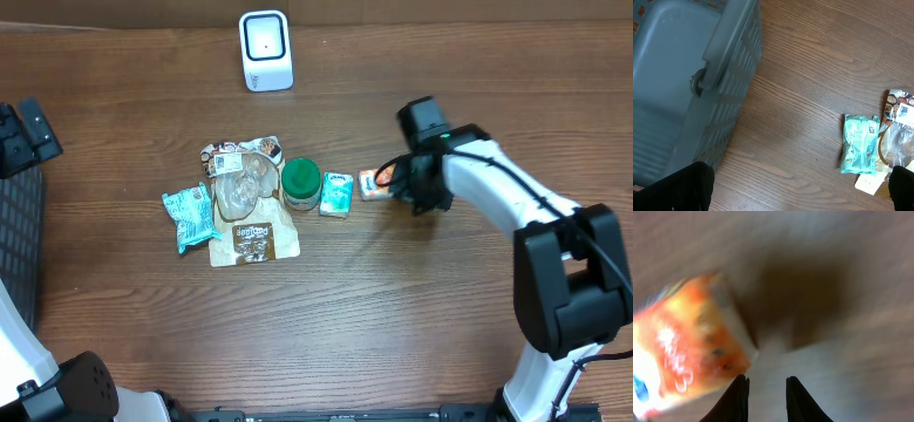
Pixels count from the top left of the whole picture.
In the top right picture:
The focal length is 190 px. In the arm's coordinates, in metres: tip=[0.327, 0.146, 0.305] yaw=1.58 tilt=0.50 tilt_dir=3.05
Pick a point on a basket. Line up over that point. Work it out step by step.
Basket: pixel (664, 88)
Going straight down, the gripper lands at: (790, 127)
Error right in the image ≈ -0.251 m
Error up in the image ≈ 0.077 m
Image right, in the arm's axes = (cos(yaw), sin(yaw)) = (cos(1.58), sin(1.58)) = (-0.009, 1.000)
Image up, in the arm's axes = (-sin(yaw), cos(yaw)) = (-1.000, -0.009)
Move = error right × image right + error up × image up = -0.251 × (-0.009, 1.000) + 0.077 × (-1.000, -0.009) = (-0.075, -0.252) m
Target = tip + move = (0.327, 0.146) + (-0.075, -0.252) = (0.252, -0.106) m
Length of the move = √((-0.075)² + (-0.252)²) = 0.263 m
Already lined up (within 0.02 m)? 0.263 ≥ 0.02, so no
